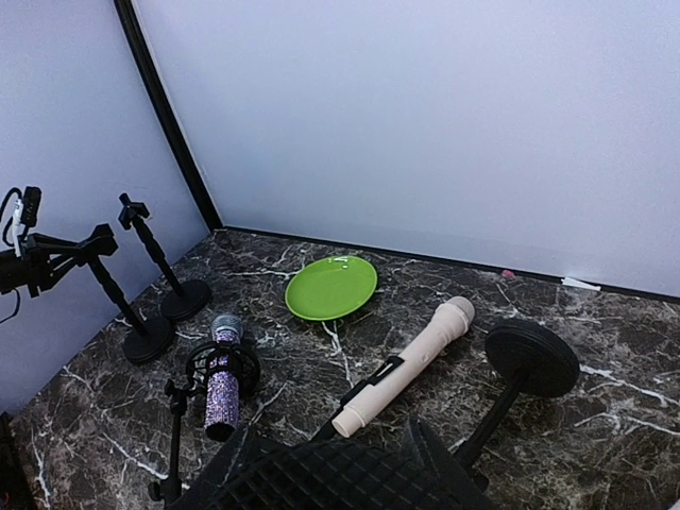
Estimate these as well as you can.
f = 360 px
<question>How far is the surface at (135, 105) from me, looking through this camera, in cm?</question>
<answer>Close to 71.7 centimetres.</answer>
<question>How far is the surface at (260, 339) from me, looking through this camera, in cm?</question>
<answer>Close to 54.5 centimetres.</answer>
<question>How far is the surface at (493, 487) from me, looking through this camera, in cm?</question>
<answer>Close to 28.0 centimetres.</answer>
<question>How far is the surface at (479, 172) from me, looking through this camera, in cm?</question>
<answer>Close to 48.3 centimetres.</answer>
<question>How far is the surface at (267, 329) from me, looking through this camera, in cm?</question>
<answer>Close to 56.0 centimetres.</answer>
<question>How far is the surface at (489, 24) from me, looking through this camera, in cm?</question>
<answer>Close to 35.1 centimetres.</answer>
